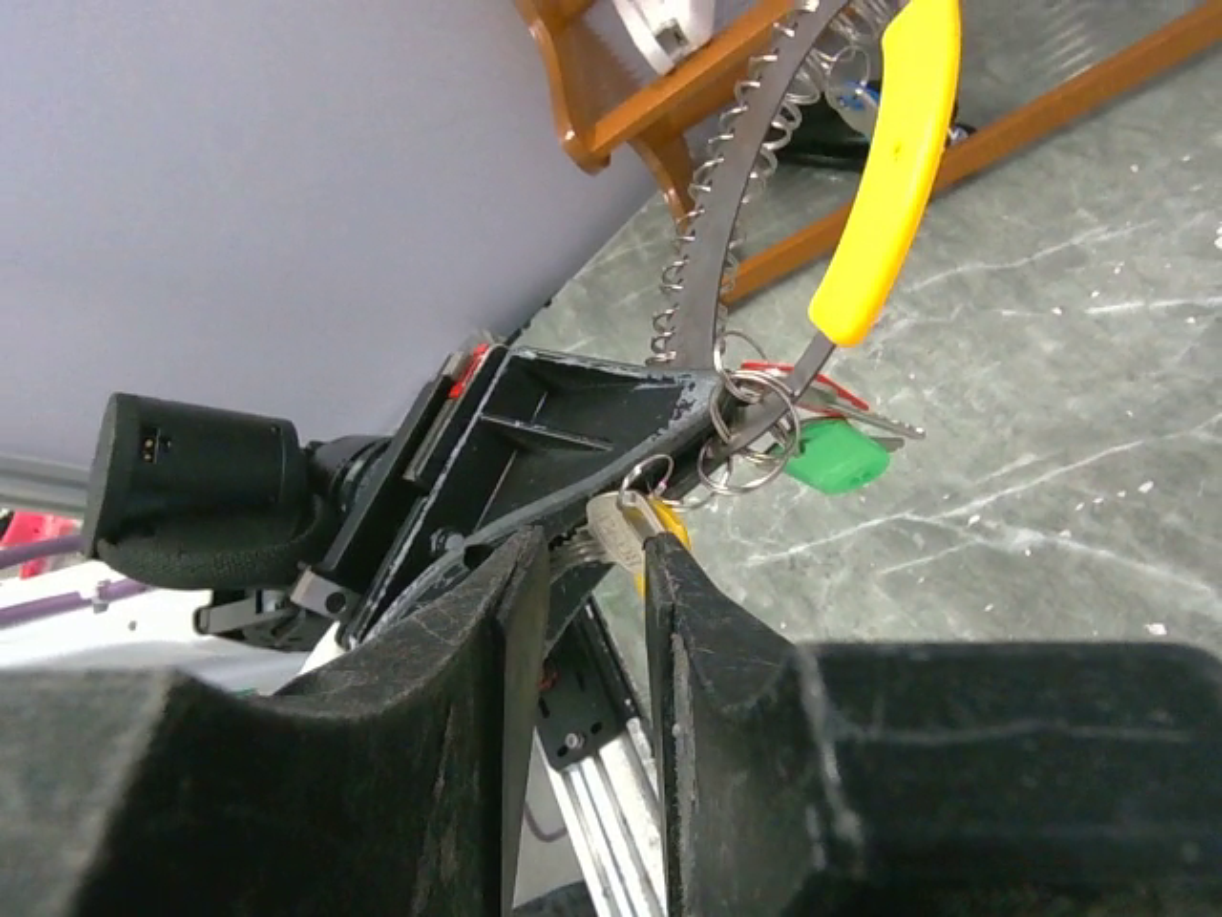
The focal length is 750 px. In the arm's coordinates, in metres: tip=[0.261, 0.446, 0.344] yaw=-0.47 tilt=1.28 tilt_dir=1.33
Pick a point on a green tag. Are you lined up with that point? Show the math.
Green tag: at (837, 459)
Going straight down, the gripper lands at: (989, 644)
Gap right in the picture ≈ 0.026 m, ignoring height (the point only appears left of the landing spot because of the viewpoint)
Gap up in the picture ≈ 0.027 m
Picture right, in the arm's axes = (cos(yaw), sin(yaw)) = (cos(-0.47), sin(-0.47)) = (0.892, -0.453)
Picture up, in the arm's axes = (-sin(yaw), cos(yaw)) = (0.453, 0.892)
Move = gap right · picture right + gap up · picture up = 0.026 · (0.892, -0.453) + 0.027 · (0.453, 0.892) = (0.035, 0.012) m
New position = tip + move = (0.261, 0.446) + (0.035, 0.012) = (0.296, 0.458) m
Length of the move = √(0.035² + 0.012²) = 0.037 m
Lined up (within 0.02 m)? 0.037 ≥ 0.02, so no
